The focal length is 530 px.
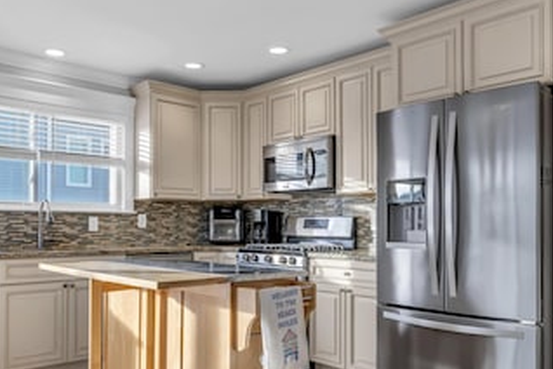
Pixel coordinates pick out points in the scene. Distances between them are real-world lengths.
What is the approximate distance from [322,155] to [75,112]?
2078 mm

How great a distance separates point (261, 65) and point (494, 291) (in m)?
2.69

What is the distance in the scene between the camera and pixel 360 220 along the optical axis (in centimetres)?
435

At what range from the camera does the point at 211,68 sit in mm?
4606

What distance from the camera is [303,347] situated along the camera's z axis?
7.08 feet

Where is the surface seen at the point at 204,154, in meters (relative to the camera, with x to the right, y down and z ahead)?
(-0.67, -0.27, 4.92)

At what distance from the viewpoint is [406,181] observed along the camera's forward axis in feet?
10.2

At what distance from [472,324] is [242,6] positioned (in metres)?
2.25

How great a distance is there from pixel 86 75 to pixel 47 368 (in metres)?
2.38

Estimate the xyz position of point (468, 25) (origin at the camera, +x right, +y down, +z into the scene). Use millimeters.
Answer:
(1058, -870, 3068)

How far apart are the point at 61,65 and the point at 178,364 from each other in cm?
301

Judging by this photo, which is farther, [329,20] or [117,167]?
[117,167]

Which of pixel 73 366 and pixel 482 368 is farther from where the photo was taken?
pixel 73 366

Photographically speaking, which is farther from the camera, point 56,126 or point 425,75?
point 56,126

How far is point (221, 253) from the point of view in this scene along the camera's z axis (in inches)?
181

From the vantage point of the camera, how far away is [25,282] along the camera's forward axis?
358cm

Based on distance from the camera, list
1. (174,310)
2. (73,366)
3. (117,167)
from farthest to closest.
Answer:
(117,167)
(73,366)
(174,310)

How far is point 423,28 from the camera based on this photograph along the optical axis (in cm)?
328

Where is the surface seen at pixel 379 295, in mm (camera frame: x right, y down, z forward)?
(621, 672, 3204)

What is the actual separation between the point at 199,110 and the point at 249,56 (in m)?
0.91

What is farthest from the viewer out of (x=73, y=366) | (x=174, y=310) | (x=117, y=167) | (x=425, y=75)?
(x=117, y=167)

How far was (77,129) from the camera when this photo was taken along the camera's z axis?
4528mm

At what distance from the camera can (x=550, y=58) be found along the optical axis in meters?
2.76
